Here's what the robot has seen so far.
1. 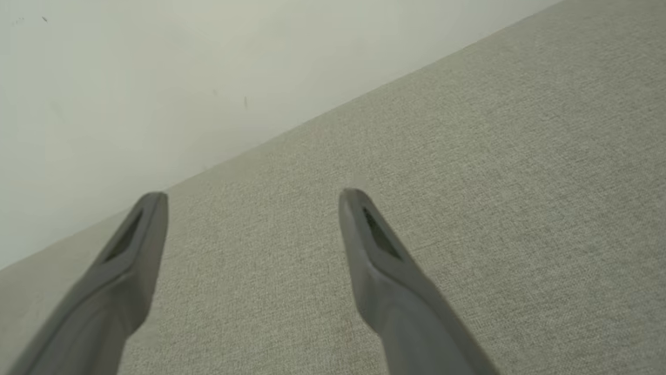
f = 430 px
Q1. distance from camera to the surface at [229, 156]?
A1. 68.0 cm.

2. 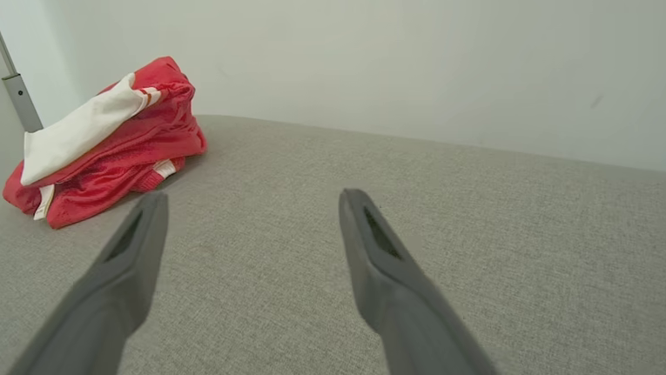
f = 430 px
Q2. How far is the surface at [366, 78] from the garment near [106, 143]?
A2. 41.0 cm.

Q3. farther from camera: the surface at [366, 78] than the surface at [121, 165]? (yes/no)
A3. Yes.

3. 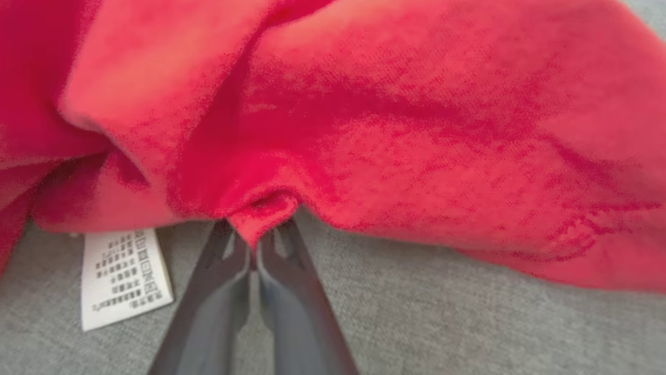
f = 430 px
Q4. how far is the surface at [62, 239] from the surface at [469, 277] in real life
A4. 12.1 cm.

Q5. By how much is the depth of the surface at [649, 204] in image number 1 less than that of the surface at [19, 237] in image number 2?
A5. 14.0 cm.

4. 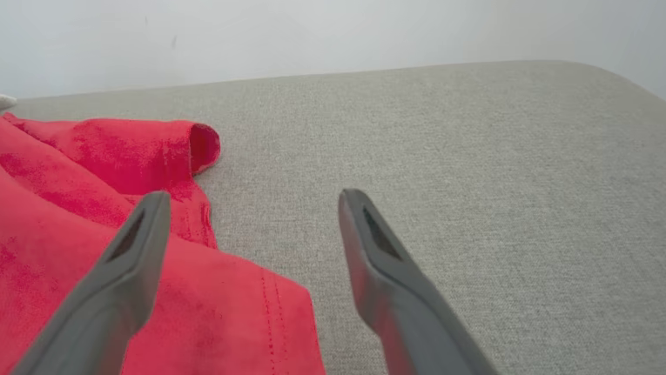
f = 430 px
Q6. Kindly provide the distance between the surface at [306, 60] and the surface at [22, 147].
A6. 44.0 cm.

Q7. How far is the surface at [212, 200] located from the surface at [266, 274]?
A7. 10.6 cm.

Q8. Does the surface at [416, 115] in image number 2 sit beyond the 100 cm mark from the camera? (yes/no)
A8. No.

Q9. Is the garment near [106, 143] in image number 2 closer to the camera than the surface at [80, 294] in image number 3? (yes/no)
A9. No.

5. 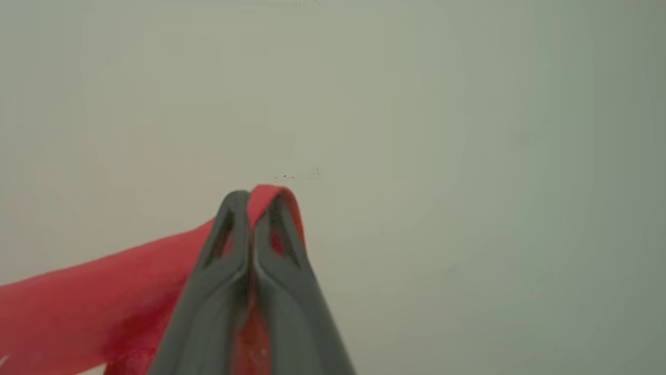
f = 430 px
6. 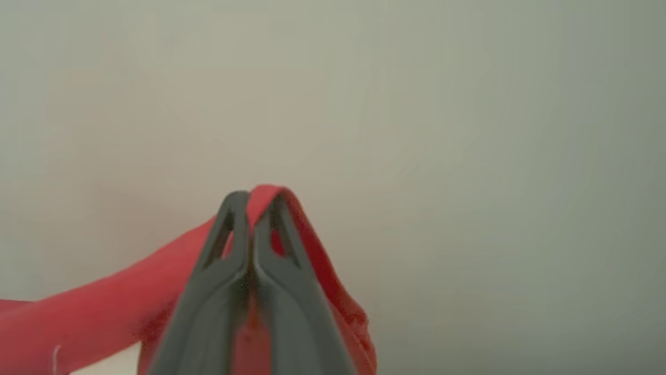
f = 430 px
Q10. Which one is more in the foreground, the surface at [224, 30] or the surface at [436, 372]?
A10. The surface at [224, 30].

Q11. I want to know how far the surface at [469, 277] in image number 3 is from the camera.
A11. 10.8 cm.

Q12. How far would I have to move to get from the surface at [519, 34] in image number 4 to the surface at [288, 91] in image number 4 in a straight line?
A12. 39.3 cm.

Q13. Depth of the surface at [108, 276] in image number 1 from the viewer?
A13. 7.8 cm.

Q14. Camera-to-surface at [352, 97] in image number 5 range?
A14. 27.8 cm.

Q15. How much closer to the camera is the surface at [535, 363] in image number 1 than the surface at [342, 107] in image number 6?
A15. 14.5 cm.

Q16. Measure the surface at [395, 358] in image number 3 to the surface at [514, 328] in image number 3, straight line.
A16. 2.7 cm.

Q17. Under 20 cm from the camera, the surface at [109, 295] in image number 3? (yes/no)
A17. Yes.

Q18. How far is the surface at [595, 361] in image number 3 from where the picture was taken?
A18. 9.6 cm.

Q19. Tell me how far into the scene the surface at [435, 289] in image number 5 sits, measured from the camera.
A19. 26.7 cm.

